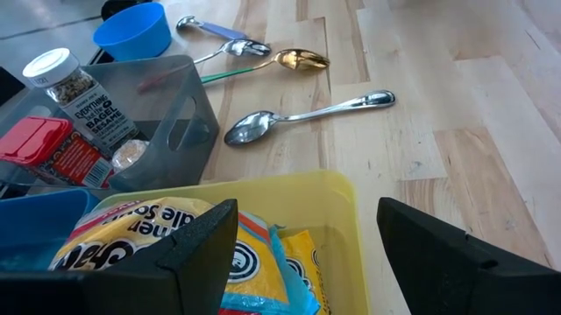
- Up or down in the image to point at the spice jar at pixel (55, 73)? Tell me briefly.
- Direction: up.
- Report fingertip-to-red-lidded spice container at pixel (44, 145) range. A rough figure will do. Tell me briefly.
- Around 240 mm, I'd say.
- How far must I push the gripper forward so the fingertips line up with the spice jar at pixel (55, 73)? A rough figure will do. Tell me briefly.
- Approximately 152 mm.
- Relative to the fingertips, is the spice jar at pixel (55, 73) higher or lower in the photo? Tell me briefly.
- In the photo, the spice jar at pixel (55, 73) appears higher than the fingertips.
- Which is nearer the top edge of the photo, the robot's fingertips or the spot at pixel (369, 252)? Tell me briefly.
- The robot's fingertips are nearer the top of the photo than the spot at pixel (369, 252).
